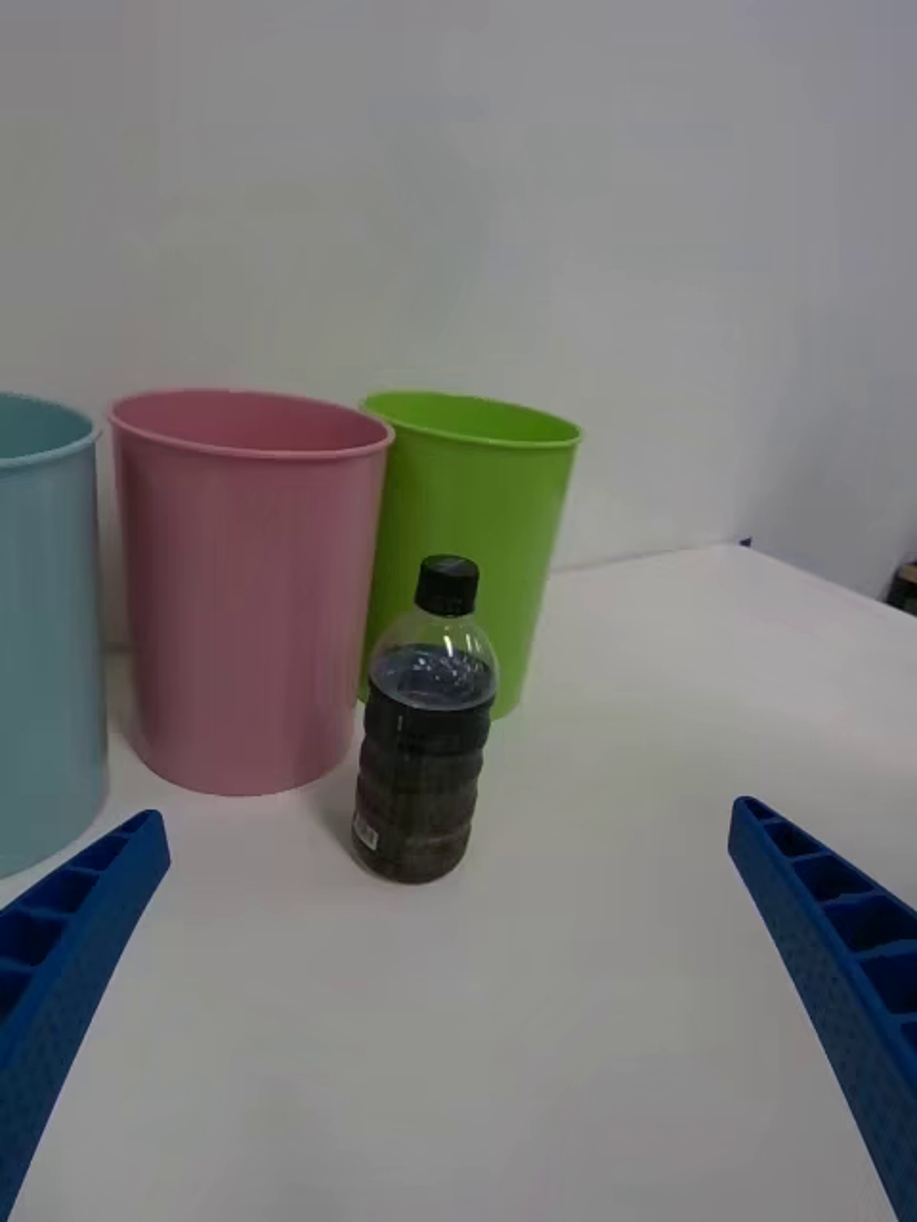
[request] Which of the cap at (438, 583) or the bottle at (434, 684) would a compact lightbox less easily hold for photographing?
[reply] the bottle
[request] Held up at the same distance, which would hide a larger area of the wall behind it, the cap at (438, 583) or the pink bin at (249, 558)?
[reply] the pink bin
